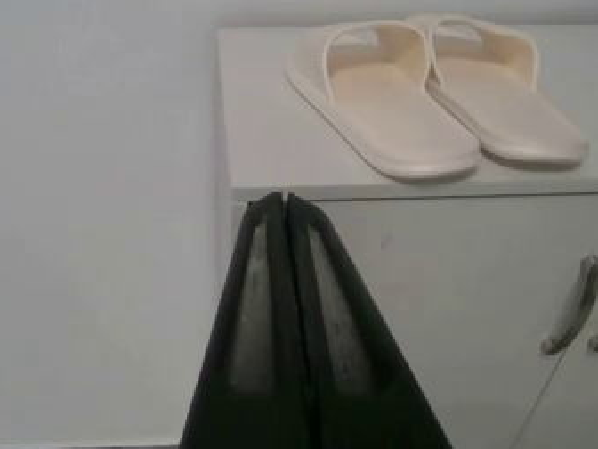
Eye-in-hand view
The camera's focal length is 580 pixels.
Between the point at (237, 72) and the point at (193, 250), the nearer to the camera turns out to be the point at (237, 72).
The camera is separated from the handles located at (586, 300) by 14 inches.
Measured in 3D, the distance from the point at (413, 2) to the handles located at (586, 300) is 11 inches.
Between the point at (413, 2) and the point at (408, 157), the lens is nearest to the point at (408, 157).
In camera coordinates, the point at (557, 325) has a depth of 15 inches.
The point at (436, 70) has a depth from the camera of 14 inches.
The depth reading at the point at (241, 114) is 13 inches.
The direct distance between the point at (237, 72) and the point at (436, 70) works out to 5 inches.
